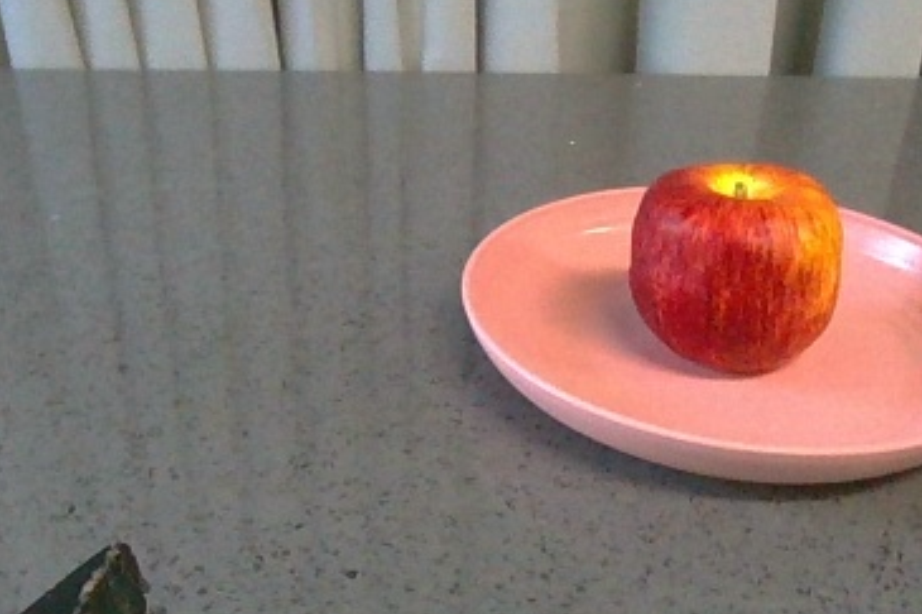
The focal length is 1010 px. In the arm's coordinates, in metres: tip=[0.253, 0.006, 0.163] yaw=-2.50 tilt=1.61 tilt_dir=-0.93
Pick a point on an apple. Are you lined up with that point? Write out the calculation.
Apple: at (733, 261)
Spot straight below the gripper: below the image
Offset right in the image ≈ 0.078 m
Offset up in the image ≈ 0.210 m
Image right, in the arm's axes = (cos(yaw), sin(yaw)) = (cos(-2.50), sin(-2.50)) = (-0.801, -0.598)
Image up, in the arm's axes = (-sin(yaw), cos(yaw)) = (0.598, -0.801)
Move = offset right · image right + offset up · image up = 0.078 · (-0.801, -0.598) + 0.210 · (0.598, -0.801) = (0.063, -0.215) m
New position = tip + move = (0.253, 0.006) + (0.063, -0.215) = (0.316, -0.209) m
Length of the move = √(0.063² + (-0.215)²) = 0.224 m
Lined up (within 0.02 m)? 0.224 ≥ 0.02, so no
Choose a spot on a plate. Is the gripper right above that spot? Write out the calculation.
Plate: at (913, 405)
Spot straight below the gripper: below the image
Offset right in the image ≈ 0.143 m
Offset up in the image ≈ 0.203 m
Image right, in the arm's axes = (cos(yaw), sin(yaw)) = (cos(-2.50), sin(-2.50)) = (-0.801, -0.598)
Image up, in the arm's axes = (-sin(yaw), cos(yaw)) = (0.598, -0.801)
Move = offset right · image right + offset up · image up = 0.143 · (-0.801, -0.598) + 0.203 · (0.598, -0.801) = (0.007, -0.248) m
New position = tip + move = (0.253, 0.006) + (0.007, -0.248) = (0.260, -0.242) m
Length of the move = √(0.007² + (-0.248)²) = 0.248 m
Lined up (within 0.02 m)? 0.248 ≥ 0.02, so no
